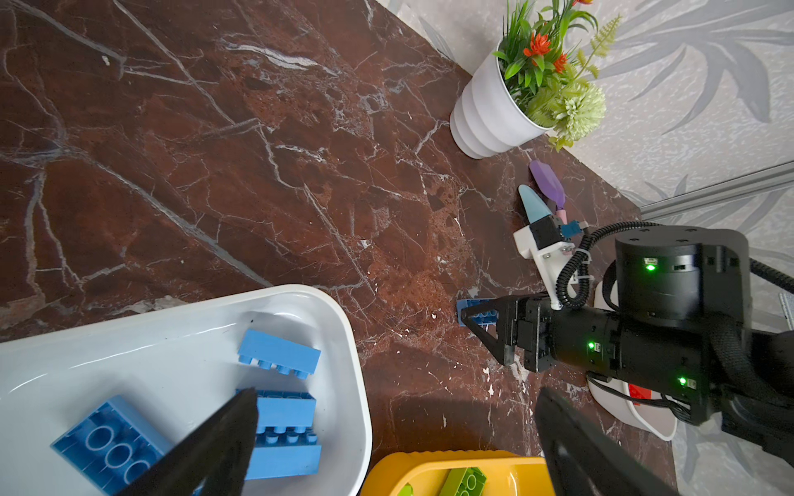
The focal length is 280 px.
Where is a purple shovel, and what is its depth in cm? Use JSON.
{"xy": [544, 176], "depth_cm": 51.8}
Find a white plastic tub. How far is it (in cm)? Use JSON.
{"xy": [161, 358], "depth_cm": 21.9}
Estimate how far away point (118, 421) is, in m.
0.189
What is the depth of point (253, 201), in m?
0.281
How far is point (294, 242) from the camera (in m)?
0.291
